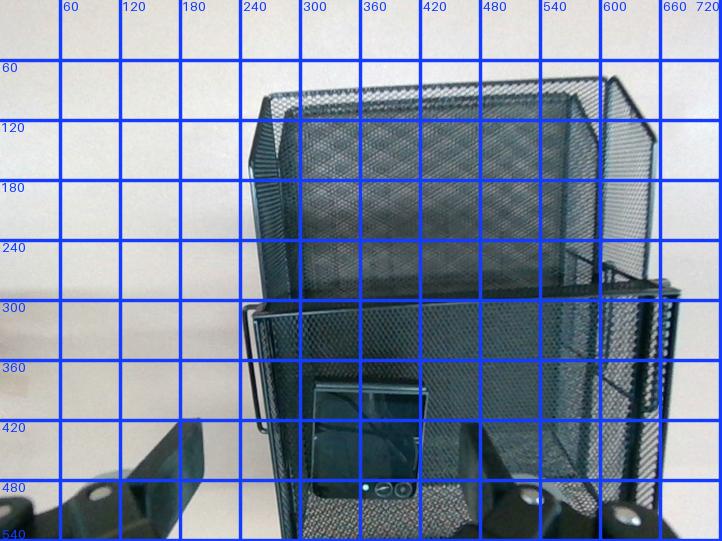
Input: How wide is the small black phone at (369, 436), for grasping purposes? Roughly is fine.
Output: ~0.07 m
